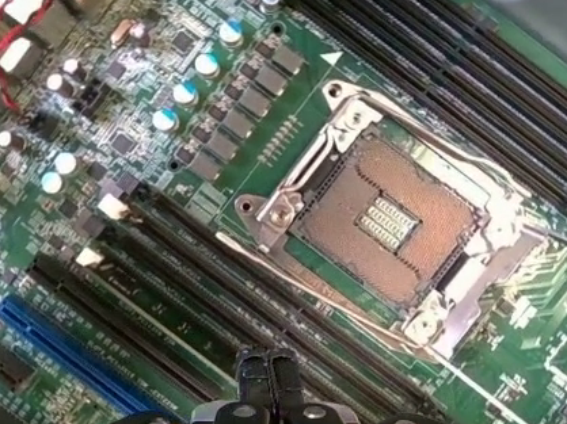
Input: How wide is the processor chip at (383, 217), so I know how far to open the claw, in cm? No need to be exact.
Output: roughly 6 centimetres
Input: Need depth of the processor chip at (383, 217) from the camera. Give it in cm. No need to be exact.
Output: roughly 21 centimetres
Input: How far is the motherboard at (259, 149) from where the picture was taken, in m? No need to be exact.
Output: roughly 0.21 metres
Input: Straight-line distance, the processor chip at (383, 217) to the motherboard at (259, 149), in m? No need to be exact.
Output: roughly 0.05 metres
